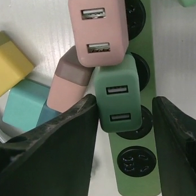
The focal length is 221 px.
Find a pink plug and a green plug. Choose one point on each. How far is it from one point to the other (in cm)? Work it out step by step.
Pink plug: pixel (98, 27), depth ≈ 11.5 cm
Green plug: pixel (117, 92), depth ≈ 12.8 cm
Difference in the image plane ≈ 3.6 cm
Depth difference = 12.8 - 11.5 = 1.3 cm
Straight-line distance = sqrt(difference in the image plane^2 + depth difference^2) = sqrt(3.6^2 + 1.3^2) = 3.8 cm
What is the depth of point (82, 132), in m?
0.085
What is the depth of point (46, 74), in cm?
20.9
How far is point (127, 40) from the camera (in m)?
0.138
